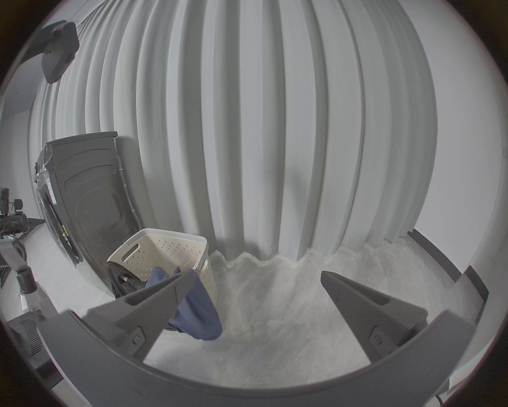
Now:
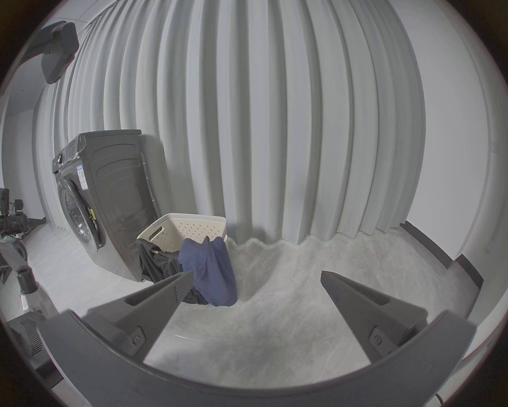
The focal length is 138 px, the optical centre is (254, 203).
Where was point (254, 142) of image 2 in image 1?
[244, 142]
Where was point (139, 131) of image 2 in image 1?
[115, 133]
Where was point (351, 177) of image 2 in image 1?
[359, 183]
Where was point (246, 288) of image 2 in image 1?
[234, 315]
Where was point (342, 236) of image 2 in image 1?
[347, 249]
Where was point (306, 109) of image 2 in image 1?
[308, 100]
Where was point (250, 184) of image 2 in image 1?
[241, 192]
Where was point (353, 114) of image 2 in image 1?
[363, 109]
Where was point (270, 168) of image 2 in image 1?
[264, 173]
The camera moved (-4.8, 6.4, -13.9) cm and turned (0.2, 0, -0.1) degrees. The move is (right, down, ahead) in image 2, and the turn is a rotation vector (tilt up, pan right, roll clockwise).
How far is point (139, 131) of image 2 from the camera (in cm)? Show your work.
Match in image 1: (115, 133)
Lens distortion: too large to triangulate
Depth by eye ≈ 62.0 cm
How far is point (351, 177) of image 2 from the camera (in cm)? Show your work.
Match in image 1: (359, 183)
Lens distortion: too large to triangulate
Depth by eye ≈ 82.5 cm
